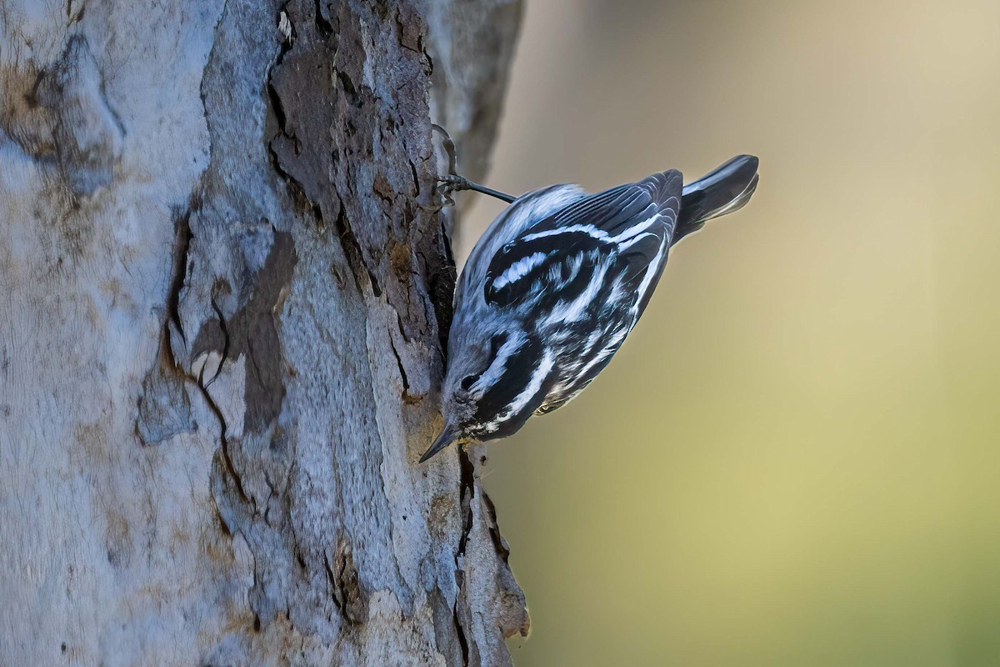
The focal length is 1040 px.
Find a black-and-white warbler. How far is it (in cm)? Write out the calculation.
Location: (564, 292)
Endpoints: (423, 457), (753, 157)
Span in the image = sqrt((753 - 423)^2 + (457 - 157)^2) = 446 px
Real span ≈ 10.8 cm
Depth = focal length * real span / span in the image = 1040 * 10.8 / 446 = 25.2 cm
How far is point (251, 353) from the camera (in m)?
0.190
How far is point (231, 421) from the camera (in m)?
0.186
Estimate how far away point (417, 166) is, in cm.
23.7
